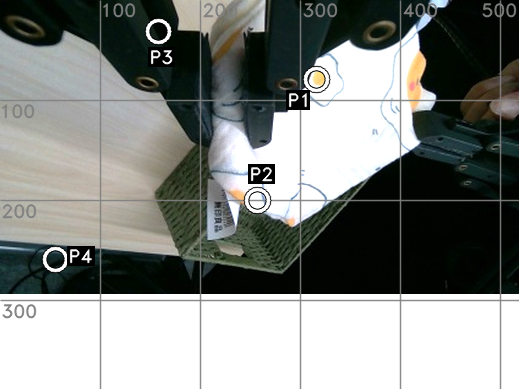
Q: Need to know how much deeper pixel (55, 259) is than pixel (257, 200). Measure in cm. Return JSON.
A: {"estimate_cm": 103.0}
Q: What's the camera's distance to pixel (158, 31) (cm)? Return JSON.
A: {"estimate_cm": 6.7}
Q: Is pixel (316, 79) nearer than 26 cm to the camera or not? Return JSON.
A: {"estimate": true}
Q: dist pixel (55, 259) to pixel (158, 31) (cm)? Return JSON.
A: {"estimate_cm": 150.1}
